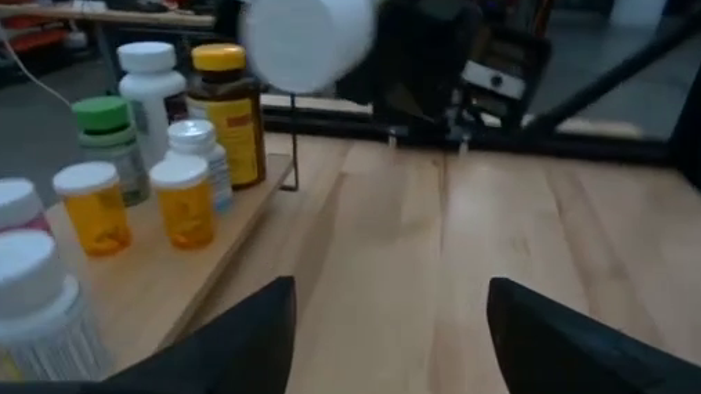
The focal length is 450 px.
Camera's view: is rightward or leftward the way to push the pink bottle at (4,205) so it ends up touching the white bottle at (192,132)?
Rightward

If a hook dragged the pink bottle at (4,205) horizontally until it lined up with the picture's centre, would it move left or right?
Right

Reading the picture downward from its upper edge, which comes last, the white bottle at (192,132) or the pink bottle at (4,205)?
The pink bottle

